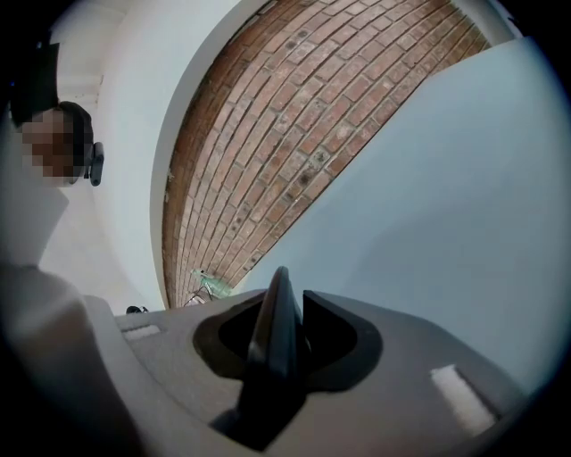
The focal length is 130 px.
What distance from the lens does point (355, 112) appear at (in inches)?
13.32

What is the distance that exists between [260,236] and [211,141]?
468 mm

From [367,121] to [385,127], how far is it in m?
0.064

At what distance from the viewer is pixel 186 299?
1.344m

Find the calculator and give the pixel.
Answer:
(273, 335)

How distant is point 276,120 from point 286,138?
0.077 metres

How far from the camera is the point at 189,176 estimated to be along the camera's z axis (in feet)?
1.819

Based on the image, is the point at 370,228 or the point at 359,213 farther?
the point at 359,213

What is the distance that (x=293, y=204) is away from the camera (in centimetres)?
52.8

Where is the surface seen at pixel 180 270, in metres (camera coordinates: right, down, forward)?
(-0.962, 0.403, 0.989)

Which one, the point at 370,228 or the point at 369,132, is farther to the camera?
the point at 369,132

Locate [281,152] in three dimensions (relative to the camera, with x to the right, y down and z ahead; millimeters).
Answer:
(-24, -258, 445)

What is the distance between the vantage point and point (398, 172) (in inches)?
9.59

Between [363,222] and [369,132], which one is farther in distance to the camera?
[369,132]

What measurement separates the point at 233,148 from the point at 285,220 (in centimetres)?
35.7

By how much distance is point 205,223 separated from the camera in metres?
0.668

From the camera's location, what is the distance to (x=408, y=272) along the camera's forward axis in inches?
6.19

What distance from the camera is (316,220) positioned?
1.456 feet
